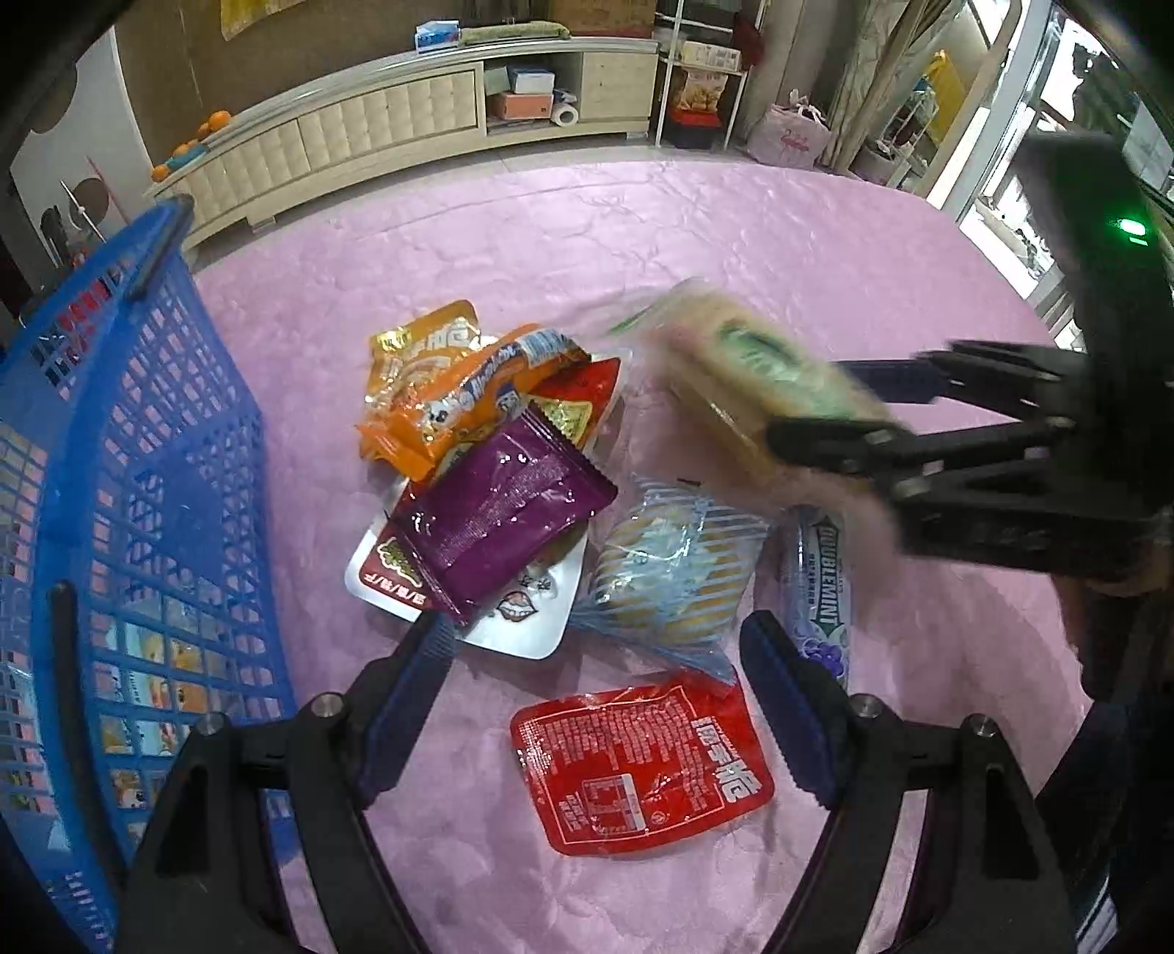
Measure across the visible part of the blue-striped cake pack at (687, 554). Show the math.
Actual size ≈ 6.1 cm
Edge pixels: (652, 650), (709, 497)
Apparent size = √((709 − 652)² + (650 − 497)²) = 163 px
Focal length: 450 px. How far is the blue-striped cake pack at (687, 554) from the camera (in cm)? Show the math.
Distance = focal length × actual size ÷ apparent size = 450 × 6.1 ÷ 163 = 16.8 cm
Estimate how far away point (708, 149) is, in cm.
124.9
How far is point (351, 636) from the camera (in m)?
0.156
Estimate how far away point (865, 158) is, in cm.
128.1
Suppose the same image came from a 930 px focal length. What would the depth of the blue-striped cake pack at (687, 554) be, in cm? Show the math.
Distance = focal length × actual size ÷ apparent size = 930 × 6.1 ÷ 163 = 34.8 cm
